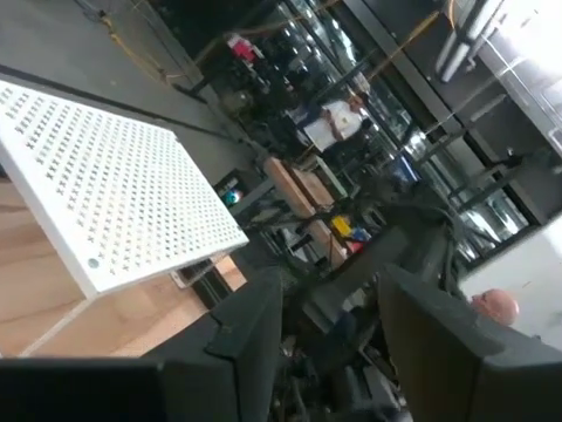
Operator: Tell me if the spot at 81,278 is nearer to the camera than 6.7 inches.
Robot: no
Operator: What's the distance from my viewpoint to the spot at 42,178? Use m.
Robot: 0.316
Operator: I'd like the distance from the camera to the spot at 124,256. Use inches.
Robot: 13.3
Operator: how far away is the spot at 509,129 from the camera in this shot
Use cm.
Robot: 414.5
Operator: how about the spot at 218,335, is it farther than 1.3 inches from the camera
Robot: yes
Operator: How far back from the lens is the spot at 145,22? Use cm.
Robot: 483.6
